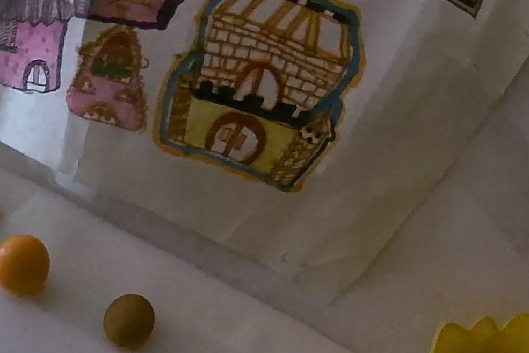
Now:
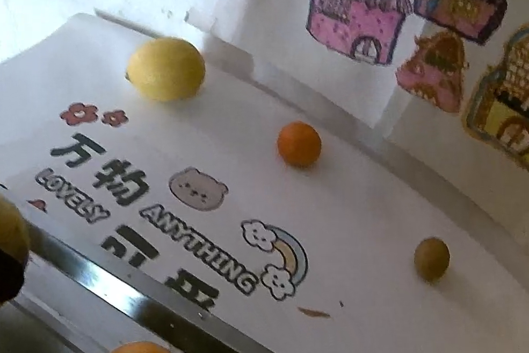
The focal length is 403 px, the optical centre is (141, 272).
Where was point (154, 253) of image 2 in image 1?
out of view
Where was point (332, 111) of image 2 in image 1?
[24, 158]
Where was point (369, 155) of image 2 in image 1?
[70, 201]
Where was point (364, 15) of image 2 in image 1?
[30, 36]
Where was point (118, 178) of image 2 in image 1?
out of view
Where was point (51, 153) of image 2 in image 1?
out of view
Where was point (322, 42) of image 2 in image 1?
out of view
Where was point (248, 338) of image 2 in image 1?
out of view
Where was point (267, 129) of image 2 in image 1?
out of view
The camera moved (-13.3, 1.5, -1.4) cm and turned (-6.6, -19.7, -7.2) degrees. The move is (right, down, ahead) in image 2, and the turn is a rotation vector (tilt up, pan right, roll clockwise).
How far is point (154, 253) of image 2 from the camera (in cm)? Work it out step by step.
Match in image 1: out of view, so can't triangulate
Depth ≈ 24.3 cm
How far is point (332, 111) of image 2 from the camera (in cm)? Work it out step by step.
Match in image 1: (24, 158)
Lens distortion: too large to triangulate
Depth ≈ 28.4 cm
